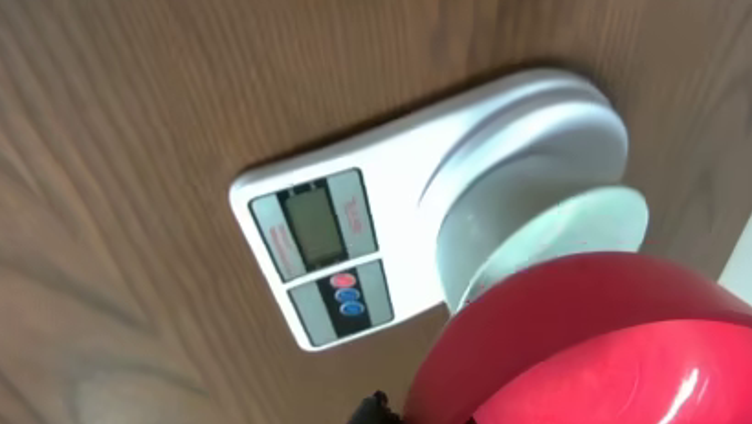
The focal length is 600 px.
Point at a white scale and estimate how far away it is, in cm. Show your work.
Position in the image: (397, 219)
Endpoints: (260, 268), (627, 144)
Size in pixels = √((627 − 260)² + (268 − 144)²) = 387 px
Real size ≈ 21.5 cm
Distance from the camera = focal length × real size / size in pixels = 600 × 21.5 / 387 = 33.3 cm
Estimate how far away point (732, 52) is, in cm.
39.9
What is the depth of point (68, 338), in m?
0.299
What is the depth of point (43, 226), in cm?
25.0
